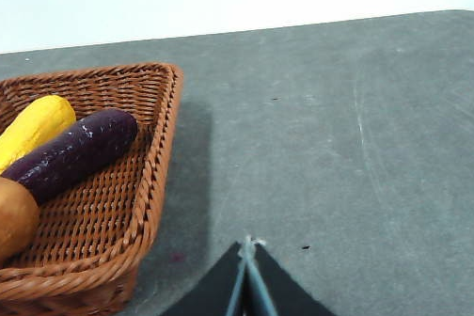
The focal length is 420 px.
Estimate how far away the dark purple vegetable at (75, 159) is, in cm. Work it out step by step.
True span ≈ 3.9 cm
Opposite edges: (60, 134), (86, 177)
Apparent span = √((86 − 60)² + (177 − 134)²) = 50 px
Depth = focal length × true span / apparent span = 420 × 3.9 / 50 = 32.8 cm
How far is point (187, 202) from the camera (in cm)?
34.2
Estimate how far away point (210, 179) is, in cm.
36.6
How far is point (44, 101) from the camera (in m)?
0.39
